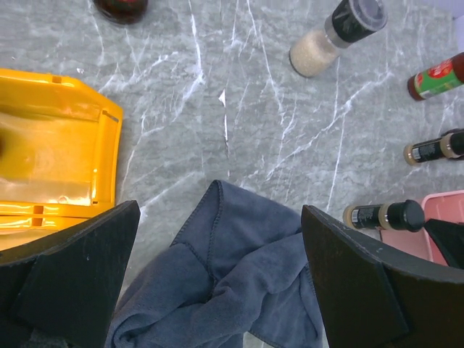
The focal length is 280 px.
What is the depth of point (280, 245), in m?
0.362
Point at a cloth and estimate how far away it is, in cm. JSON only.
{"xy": [233, 275], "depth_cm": 31.3}
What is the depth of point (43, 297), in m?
0.075
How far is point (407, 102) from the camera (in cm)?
54.9
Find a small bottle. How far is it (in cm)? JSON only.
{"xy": [403, 215], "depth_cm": 34.9}
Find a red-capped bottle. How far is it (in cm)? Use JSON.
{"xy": [119, 11], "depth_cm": 33.0}
